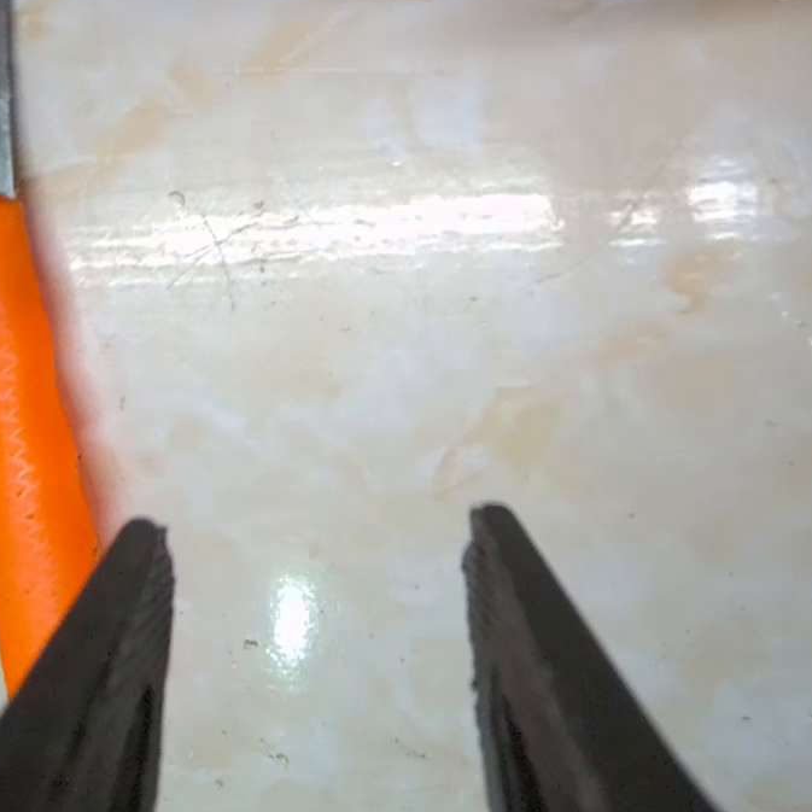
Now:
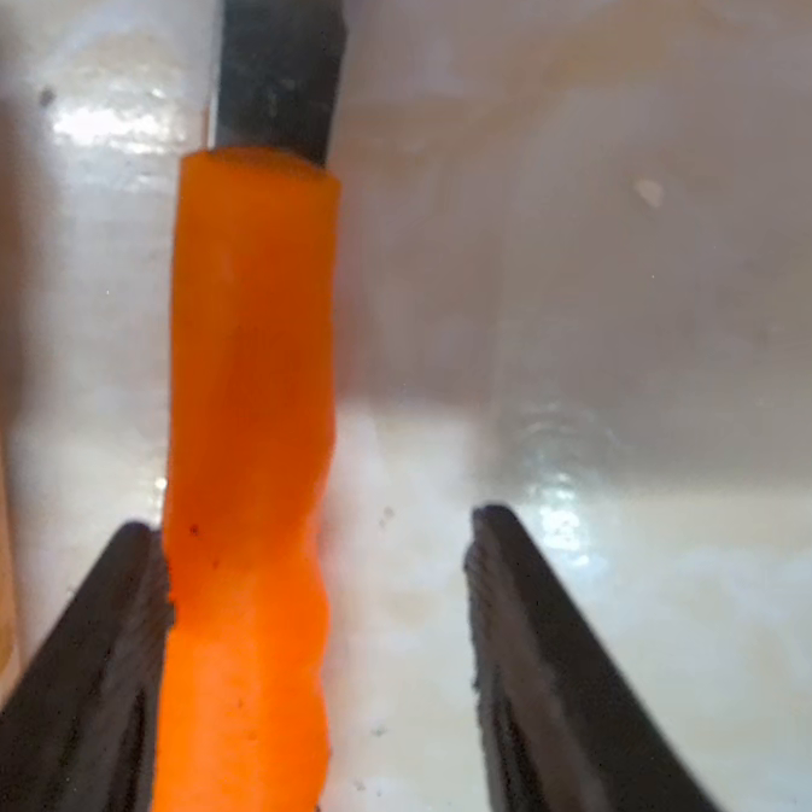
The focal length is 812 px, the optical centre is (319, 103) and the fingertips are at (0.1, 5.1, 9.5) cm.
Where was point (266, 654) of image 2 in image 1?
[31, 457]
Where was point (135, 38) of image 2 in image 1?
out of view
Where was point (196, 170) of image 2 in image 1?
out of view
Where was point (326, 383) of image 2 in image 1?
[43, 312]
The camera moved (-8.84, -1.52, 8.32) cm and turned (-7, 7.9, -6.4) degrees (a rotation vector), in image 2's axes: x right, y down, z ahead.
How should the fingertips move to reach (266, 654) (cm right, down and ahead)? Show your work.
In image 1: (31, 457)
Lens distortion: small
Without the rotation = (31, 457) rotated by (7, -7.9, 6.4) degrees = (-120, 322)
Disparity in x = -120 − 266 = -386 px
Pixels from centre = -120 − 319 = -439 px
Depth = (focal length × move right − pixels from centre × move ahead) ÷ disparity = (812 × (-8.84) − (-439) × 8.32) ÷ (-386) = (-7178.08 − (-3652.48)) ÷ (-386) = -3525.6 ÷ (-386) = 9.1 cm
Right of the camera ≈ -0.6 cm
Down from the camera ≈ 5.8 cm
From the fingertips = (right, down, depth) − fingertips = (-0.6, 5.8, 9.1) − (0.1, 5.1, 9.5) = (-0.7, 0.7, -0.4) cm
Between the fingers? yes
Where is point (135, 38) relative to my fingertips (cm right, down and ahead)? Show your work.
In image 1: out of view, so can't triangulate
Estimated depth ≈ 8.4 cm
Right of the camera = (x − centre x) × depth ÷ focal length = (135 − 319) × 8.4 ÷ 812 = -1.9 cm
Down from the camera = (y − centre y) × depth ÷ focal length = (38 − 103) × 8.4 ÷ 812 = -0.7 cm
From the fingertips = (right, down, depth) − fingertips = (-1.9, -0.7, 8.4) − (0.1, 5.1, 9.5) = (-2.0, -5.8, -1.1) cm
Between the fingers? no
